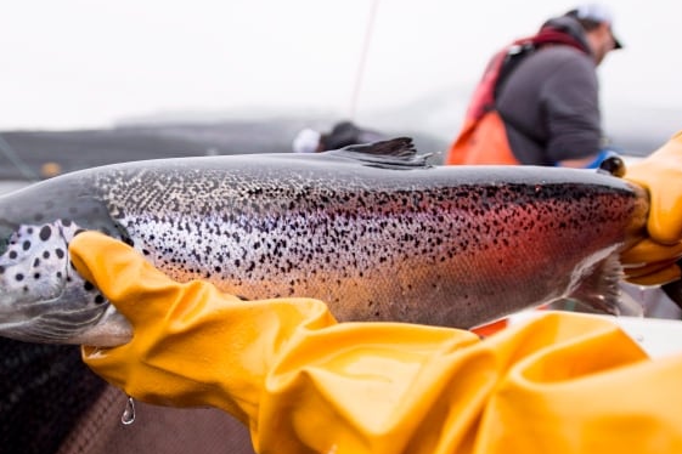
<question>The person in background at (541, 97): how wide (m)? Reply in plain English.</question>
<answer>The person in background at (541, 97): about 0.57 m.</answer>
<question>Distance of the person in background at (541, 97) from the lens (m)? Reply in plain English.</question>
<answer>The depth is 2.33 m.</answer>
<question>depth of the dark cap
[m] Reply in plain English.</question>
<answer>Estimated at 2.54 m.</answer>
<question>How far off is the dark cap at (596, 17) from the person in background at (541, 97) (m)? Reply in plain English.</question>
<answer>Around 0.53 m, point to point.</answer>
